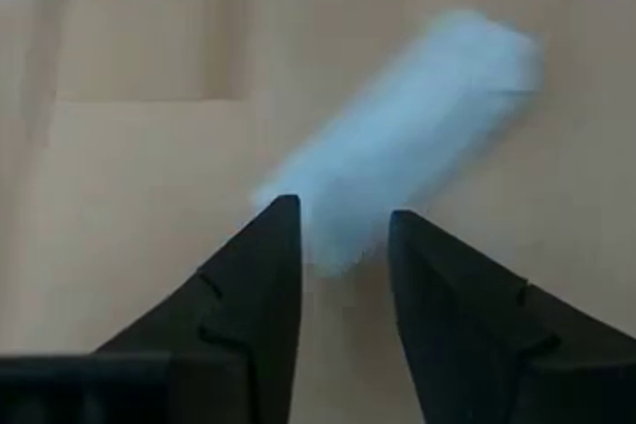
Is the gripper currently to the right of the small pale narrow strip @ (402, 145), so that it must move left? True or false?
false
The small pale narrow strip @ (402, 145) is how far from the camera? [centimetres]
11.7
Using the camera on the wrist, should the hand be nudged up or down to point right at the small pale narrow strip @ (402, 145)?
up
